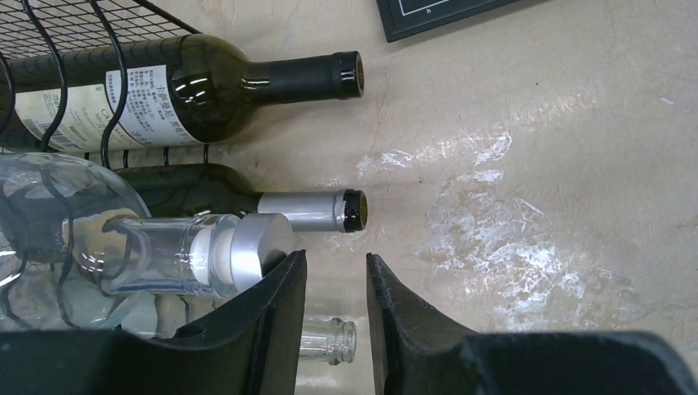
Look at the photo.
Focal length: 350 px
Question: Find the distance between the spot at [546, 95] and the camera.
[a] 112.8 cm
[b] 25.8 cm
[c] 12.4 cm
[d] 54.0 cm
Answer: [b] 25.8 cm

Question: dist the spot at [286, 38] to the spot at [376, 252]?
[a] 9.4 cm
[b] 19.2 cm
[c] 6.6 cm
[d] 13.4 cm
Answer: [b] 19.2 cm

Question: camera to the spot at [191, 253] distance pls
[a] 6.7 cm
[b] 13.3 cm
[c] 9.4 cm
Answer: [b] 13.3 cm

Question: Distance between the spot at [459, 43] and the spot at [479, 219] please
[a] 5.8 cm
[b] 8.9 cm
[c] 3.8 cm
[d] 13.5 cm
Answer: [d] 13.5 cm

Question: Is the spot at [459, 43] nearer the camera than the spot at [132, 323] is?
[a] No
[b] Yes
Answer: [b] Yes

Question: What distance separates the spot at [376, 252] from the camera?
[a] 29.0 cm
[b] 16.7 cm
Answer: [a] 29.0 cm

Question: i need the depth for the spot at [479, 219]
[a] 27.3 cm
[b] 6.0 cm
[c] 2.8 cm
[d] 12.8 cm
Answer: [a] 27.3 cm

